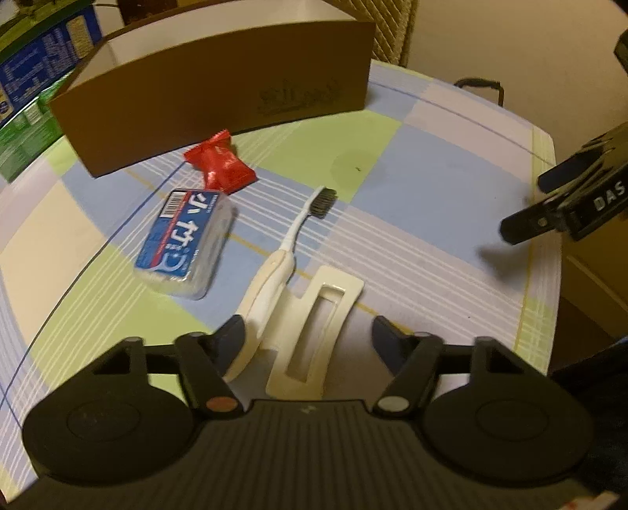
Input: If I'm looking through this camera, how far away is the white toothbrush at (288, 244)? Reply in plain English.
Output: It's 0.222 meters away.
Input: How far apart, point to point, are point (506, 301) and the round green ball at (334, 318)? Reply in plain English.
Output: I don't see any round green ball in this image.
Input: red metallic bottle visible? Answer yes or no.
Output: no
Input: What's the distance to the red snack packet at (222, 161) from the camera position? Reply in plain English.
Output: Looks like 0.246 meters.
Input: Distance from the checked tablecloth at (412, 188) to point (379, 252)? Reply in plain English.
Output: Around 0.081 meters, point to point.
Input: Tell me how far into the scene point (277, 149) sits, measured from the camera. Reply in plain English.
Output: Approximately 0.287 meters.
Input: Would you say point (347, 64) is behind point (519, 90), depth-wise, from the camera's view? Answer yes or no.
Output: no
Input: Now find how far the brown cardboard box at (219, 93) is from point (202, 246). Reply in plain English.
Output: Best guess: 0.162 meters.
